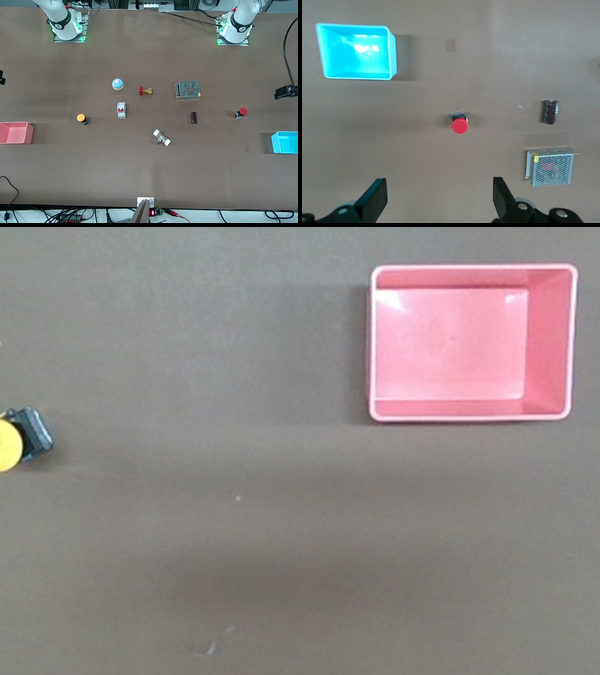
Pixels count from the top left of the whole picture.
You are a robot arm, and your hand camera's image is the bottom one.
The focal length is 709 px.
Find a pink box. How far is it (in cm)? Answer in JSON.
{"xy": [471, 342], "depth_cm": 56.8}
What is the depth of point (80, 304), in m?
0.56
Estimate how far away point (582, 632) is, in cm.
60.4
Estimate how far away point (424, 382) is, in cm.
57.3
